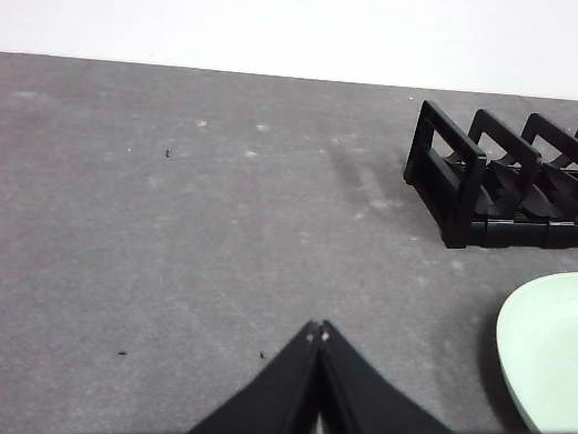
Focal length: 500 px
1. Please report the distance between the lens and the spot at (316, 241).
0.374 m
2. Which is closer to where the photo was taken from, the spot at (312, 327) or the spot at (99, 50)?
The spot at (312, 327)
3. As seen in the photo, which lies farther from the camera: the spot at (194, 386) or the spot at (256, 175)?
The spot at (256, 175)
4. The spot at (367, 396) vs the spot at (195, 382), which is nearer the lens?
The spot at (367, 396)
